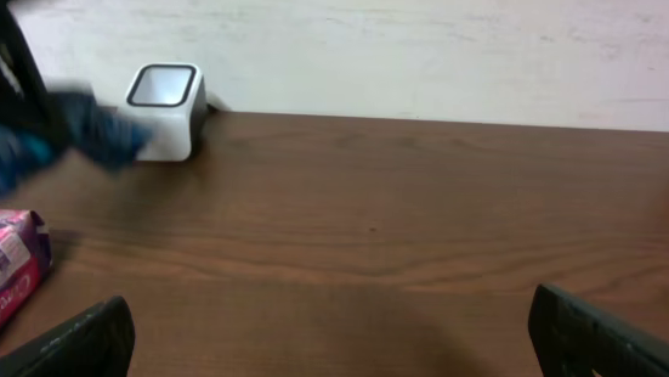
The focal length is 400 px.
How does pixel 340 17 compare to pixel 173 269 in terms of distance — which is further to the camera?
pixel 340 17

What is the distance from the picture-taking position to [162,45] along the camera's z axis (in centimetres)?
55.0

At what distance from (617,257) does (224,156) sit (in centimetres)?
42.6

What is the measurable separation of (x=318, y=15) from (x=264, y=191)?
0.260 meters

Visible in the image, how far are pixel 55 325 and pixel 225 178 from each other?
21.6 cm

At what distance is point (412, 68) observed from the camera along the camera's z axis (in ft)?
1.834

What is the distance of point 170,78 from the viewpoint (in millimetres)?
485

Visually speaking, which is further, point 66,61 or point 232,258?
point 66,61

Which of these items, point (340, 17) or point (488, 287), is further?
point (340, 17)

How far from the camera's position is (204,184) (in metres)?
0.433

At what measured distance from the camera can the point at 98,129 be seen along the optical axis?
29.6 centimetres

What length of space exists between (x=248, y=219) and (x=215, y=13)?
312mm

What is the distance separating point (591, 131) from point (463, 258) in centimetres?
39.1

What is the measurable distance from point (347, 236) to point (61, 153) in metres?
0.235

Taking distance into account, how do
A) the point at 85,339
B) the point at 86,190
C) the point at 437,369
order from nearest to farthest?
1. the point at 85,339
2. the point at 437,369
3. the point at 86,190

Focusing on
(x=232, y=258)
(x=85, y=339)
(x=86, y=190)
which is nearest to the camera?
(x=85, y=339)

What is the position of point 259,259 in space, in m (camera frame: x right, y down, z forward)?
(-0.065, 0.061, 0.338)

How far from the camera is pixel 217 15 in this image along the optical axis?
526 millimetres

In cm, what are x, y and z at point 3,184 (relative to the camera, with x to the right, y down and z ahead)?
(-20.6, -0.3, 23.7)

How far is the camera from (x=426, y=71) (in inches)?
22.08

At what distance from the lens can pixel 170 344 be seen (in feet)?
0.872

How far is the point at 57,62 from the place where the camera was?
1.863ft

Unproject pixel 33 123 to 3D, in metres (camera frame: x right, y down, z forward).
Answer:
(-0.182, -0.039, 0.229)
